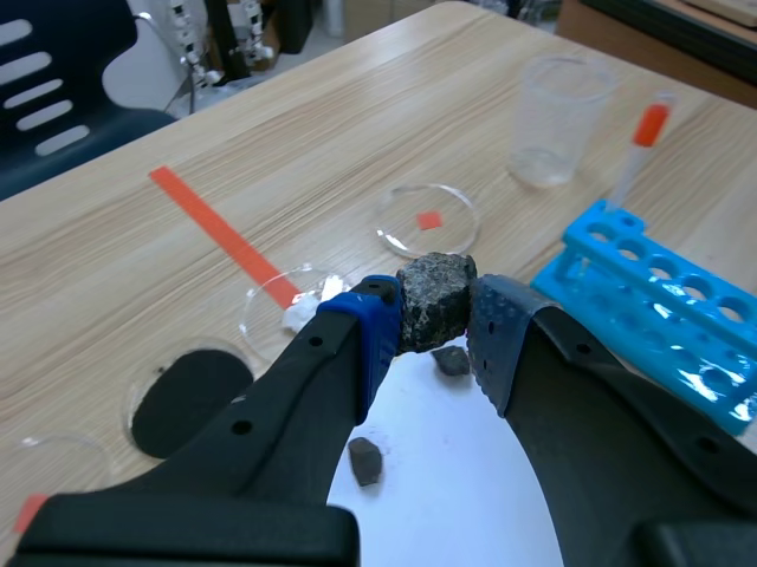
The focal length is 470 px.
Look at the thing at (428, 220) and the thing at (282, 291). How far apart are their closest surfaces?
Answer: 4.9 inches
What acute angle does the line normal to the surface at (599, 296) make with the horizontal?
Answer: 83 deg
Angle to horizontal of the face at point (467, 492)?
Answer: 0 deg
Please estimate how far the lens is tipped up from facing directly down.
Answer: 38 deg
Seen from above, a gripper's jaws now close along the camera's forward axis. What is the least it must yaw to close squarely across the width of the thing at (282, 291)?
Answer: 47 deg
